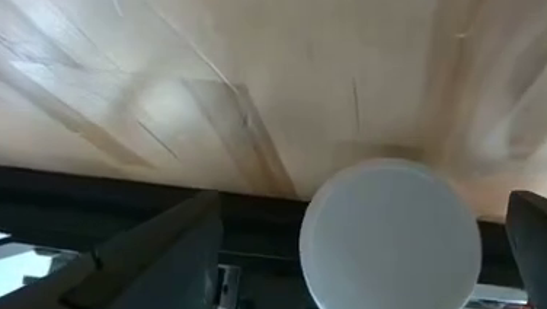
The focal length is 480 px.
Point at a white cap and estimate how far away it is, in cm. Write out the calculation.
Pixel: (390, 235)
Opposite edges: (320, 307), (456, 195)
Span in the image = sqrt((456 - 320)^2 + (307 - 195)^2) = 176 px
Real span ≈ 3.6 cm
Depth = focal length * real span / span in the image = 480 * 3.6 / 176 = 9.8 cm
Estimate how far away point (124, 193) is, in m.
0.174
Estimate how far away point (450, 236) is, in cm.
9.7
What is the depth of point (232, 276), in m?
0.160
